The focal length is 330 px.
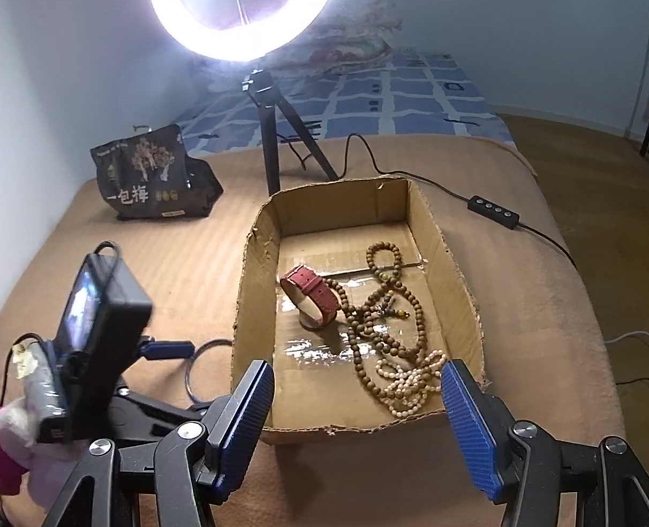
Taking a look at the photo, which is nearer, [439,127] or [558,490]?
[558,490]

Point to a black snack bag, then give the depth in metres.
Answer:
(149, 181), 0.463 metres

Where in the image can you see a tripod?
(271, 137)

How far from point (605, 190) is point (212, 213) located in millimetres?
1318

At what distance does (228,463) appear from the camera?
0.07 meters

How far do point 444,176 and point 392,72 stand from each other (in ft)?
2.40

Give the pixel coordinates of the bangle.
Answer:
(198,368)

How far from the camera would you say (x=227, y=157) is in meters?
0.61

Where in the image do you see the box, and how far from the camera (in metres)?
(249, 298), 0.279 metres

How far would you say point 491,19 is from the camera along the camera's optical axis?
1072 mm

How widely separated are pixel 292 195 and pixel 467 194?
238mm

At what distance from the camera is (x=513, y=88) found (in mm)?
1291

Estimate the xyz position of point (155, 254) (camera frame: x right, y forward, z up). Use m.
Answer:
(-0.247, 0.436, 0.016)

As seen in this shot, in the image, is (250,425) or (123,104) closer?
(250,425)

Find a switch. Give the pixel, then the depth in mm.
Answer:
(492,205), 376 mm

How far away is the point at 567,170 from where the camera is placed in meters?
1.00

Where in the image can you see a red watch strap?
[310,292]

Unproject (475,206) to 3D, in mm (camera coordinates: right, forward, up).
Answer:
(190, 385, 75)

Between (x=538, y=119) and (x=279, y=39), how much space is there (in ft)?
5.40

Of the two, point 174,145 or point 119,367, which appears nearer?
point 119,367

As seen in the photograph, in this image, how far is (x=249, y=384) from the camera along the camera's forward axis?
0.332ft

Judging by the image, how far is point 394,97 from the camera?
0.78 m

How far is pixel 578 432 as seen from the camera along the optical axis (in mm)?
186
